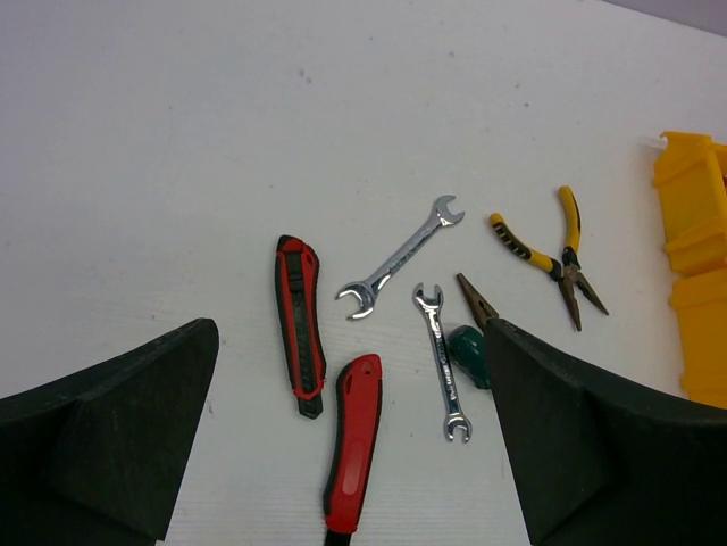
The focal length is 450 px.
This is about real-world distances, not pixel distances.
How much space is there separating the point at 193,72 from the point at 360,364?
0.330 m

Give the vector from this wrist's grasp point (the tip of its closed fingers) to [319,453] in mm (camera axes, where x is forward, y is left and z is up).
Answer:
(220, 33, -128)

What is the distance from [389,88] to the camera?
0.486m

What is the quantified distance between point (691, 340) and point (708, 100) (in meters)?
0.360

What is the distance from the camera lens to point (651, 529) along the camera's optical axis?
2.64 inches

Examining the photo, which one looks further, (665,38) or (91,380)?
(665,38)

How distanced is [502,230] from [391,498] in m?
0.275

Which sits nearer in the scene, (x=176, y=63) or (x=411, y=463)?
(x=411, y=463)

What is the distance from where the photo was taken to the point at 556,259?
0.459m

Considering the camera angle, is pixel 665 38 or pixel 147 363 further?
pixel 665 38

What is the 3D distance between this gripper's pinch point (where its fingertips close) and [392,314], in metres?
0.269

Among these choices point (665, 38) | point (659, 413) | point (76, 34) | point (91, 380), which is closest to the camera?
point (659, 413)

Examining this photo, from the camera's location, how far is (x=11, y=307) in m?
0.346

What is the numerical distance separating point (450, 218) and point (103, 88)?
0.355 m

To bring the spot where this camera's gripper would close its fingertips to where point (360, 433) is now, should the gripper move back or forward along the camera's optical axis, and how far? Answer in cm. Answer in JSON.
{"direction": "forward", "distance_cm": 21.2}

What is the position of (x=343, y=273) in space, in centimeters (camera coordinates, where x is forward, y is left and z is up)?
(41.6, 2.1, 0.5)

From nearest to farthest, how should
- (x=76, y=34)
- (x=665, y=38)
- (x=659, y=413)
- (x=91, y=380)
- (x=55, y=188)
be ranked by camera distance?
(x=659, y=413)
(x=91, y=380)
(x=55, y=188)
(x=76, y=34)
(x=665, y=38)

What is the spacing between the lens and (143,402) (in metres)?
0.101

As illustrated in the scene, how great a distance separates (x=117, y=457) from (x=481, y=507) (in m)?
0.371

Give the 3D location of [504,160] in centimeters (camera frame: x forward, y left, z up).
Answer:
(49.5, -15.5, 13.2)

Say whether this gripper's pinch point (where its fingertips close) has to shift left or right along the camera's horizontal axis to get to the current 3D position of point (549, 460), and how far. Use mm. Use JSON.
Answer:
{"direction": "right", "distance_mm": 46}

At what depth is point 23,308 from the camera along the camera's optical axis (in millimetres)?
347

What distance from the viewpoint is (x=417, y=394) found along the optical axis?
0.401 meters

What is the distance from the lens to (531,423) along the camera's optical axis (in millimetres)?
108

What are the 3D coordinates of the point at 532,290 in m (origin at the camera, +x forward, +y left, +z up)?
(0.457, -0.171, -0.012)

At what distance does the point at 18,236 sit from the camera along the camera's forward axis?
36.1 cm

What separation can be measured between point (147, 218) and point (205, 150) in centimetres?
8.5
